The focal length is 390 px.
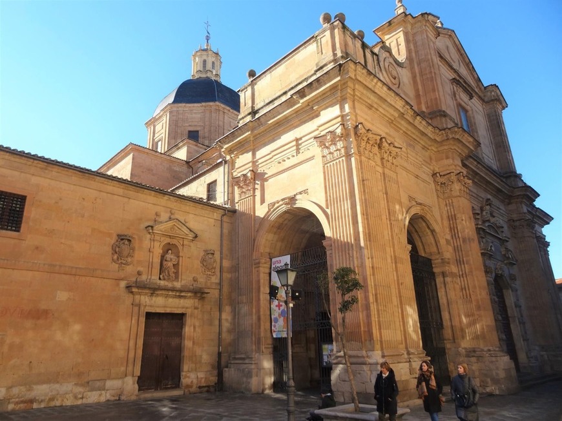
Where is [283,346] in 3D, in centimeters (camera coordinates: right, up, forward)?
(8, -500, 1444)

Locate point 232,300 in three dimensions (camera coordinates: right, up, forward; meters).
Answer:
(-1.88, -3.48, 15.16)

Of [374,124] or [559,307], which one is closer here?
[374,124]

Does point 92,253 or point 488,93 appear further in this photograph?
point 488,93

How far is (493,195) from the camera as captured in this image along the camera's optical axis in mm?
22562

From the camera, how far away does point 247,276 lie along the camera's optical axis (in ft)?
49.0

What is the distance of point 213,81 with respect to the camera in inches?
1271

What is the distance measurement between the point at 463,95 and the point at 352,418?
20447 millimetres

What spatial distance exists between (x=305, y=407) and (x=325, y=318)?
4143 mm

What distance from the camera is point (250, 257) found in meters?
15.1

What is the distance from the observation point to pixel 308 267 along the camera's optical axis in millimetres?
14578

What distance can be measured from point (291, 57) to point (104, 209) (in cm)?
938

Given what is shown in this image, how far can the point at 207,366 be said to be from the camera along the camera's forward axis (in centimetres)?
1380

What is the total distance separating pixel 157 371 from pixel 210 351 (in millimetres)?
2045

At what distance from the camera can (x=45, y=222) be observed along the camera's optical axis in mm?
11211

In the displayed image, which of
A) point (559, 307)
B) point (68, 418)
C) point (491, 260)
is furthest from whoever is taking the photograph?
point (559, 307)

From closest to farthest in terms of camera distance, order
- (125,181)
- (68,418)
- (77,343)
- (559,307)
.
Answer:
(68,418) < (77,343) < (125,181) < (559,307)

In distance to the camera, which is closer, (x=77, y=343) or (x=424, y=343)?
(x=77, y=343)

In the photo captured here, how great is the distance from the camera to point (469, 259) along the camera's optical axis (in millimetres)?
15766

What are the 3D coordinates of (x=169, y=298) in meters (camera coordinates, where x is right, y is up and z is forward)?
(-3.75, -2.95, 13.24)

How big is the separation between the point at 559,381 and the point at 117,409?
18.9m

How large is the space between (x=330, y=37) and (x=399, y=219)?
6.96 m

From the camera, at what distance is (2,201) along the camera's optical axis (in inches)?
424
